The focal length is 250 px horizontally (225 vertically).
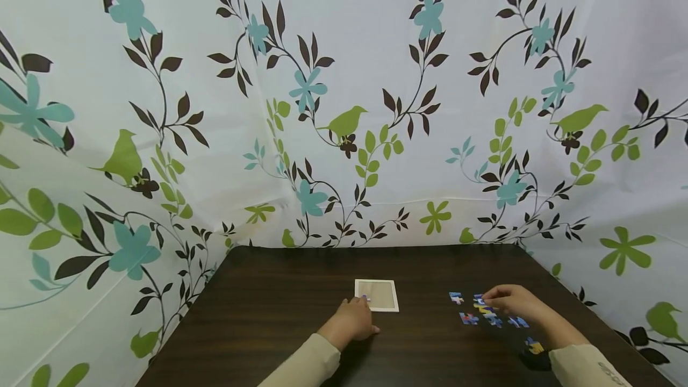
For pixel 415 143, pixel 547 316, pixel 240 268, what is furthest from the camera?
pixel 240 268

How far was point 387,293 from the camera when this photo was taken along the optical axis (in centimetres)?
65.6

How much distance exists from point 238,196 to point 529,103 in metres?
0.756

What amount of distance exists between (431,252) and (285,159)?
0.588 m

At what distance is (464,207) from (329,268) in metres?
0.457

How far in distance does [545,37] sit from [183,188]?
0.846m

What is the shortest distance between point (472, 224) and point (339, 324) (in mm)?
543

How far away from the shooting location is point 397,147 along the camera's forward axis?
603mm

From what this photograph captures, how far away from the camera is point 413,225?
747 mm

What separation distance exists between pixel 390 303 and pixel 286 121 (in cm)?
54.9

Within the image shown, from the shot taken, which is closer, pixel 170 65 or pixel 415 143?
pixel 170 65

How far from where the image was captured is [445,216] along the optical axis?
29.46 inches

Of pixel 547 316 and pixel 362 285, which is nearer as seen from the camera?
pixel 547 316

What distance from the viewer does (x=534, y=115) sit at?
1.970 ft

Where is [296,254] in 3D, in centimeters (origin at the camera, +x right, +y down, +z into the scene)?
(-17.7, 23.4, 85.0)

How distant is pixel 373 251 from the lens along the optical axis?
845mm

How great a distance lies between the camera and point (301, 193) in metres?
0.643

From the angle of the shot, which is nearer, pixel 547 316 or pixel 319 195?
pixel 547 316

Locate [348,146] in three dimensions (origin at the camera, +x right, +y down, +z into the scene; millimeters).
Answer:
(3, -124, 584)

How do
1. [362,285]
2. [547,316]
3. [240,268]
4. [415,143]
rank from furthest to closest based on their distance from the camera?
1. [240,268]
2. [362,285]
3. [415,143]
4. [547,316]

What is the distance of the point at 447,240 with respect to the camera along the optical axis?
0.812 meters

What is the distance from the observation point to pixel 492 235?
2.626ft

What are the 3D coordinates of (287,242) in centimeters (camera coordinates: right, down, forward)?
(-19.0, 17.5, 78.6)
